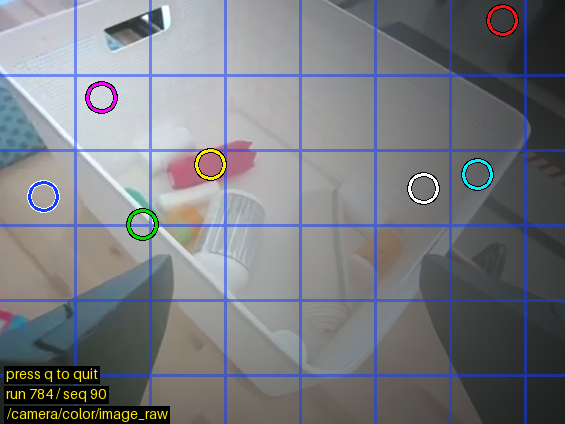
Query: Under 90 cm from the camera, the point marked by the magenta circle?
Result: yep
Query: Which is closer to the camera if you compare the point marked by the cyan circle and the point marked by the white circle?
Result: point marked by the cyan circle
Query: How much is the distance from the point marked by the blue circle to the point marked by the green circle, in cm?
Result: 29.9
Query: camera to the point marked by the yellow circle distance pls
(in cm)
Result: 48.6
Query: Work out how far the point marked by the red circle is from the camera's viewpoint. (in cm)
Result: 265.1
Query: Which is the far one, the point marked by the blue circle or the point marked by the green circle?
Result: point marked by the blue circle
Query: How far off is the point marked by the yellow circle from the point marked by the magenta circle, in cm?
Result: 14.6
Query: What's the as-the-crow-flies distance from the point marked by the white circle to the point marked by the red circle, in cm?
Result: 289.4
